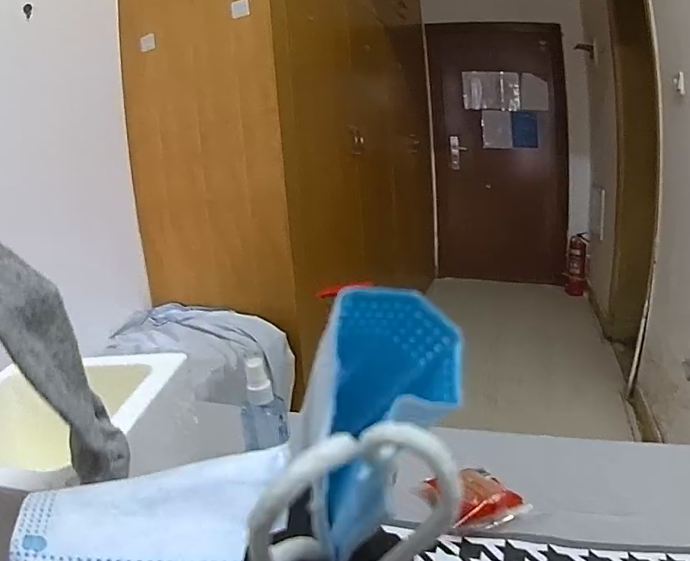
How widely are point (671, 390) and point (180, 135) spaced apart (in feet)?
6.099

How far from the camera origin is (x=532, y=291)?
3.499 meters

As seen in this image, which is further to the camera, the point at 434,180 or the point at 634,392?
the point at 434,180

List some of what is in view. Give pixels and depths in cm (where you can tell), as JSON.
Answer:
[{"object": "blue face mask", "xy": [381, 374]}, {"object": "grey sock", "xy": [47, 334], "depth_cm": 16.6}, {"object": "red packet", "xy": [475, 492], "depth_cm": 37.4}, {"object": "white foam box", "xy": [2, 439], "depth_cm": 31.2}]

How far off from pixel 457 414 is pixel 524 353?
76.2cm

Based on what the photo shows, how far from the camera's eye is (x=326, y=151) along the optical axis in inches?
68.40

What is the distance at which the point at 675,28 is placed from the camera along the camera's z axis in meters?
1.258

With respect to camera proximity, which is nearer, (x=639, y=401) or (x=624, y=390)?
(x=639, y=401)

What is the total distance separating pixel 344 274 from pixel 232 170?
26.38 inches

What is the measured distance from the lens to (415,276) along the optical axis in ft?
10.630

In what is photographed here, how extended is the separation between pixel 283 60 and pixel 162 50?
0.423 meters

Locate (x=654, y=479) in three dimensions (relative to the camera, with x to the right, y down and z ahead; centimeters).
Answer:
(30.9, 17.9, 38.7)

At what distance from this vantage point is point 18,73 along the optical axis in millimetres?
1107

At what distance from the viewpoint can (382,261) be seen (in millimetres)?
2469

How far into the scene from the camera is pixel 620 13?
204.7cm

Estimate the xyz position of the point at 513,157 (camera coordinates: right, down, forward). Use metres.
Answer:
(1.268, -0.965, 3.531)

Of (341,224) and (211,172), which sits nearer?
(211,172)

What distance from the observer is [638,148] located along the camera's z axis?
2.240m
